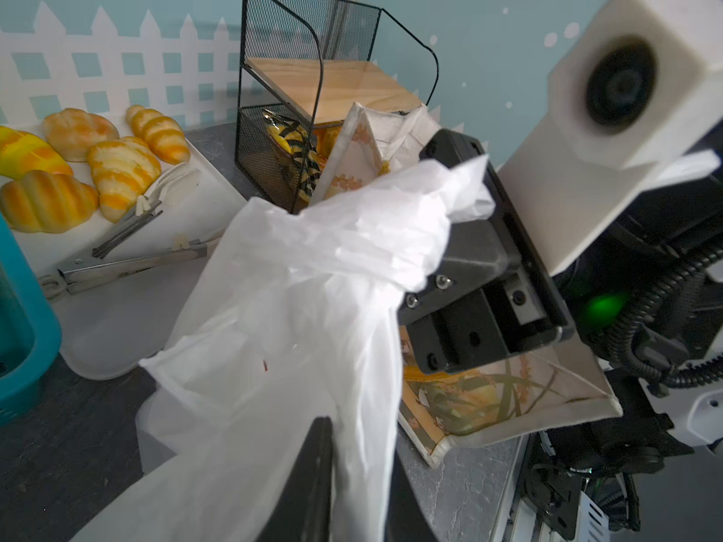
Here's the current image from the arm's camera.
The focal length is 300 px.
- Where along the depth axis is the spot at (551, 502), counting from the camera?
- ~374 mm
- how far away is the spot at (664, 157) from the camera in this shot
- ~80 mm
- How far from the camera would you say the spot at (631, 45) is?
- ~75 mm
- Estimate, in the real 3D scene, the distance from the spot at (631, 45) to the spot at (105, 348).
- ~404 mm
- Guess how far the spot at (691, 512) is from the lens.
- ~459 mm
